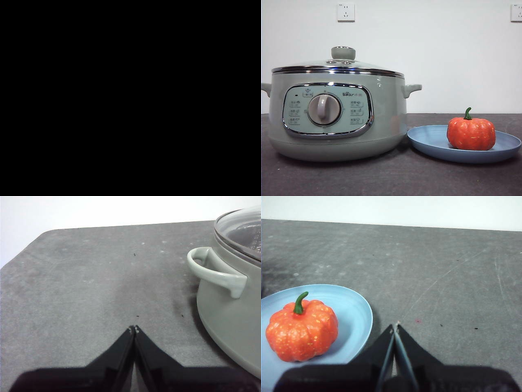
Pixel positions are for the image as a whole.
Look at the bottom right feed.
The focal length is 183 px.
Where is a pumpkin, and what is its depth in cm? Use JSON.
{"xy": [302, 329], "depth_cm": 21.1}
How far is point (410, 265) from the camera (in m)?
0.455
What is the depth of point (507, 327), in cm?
29.1
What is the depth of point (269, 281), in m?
0.392
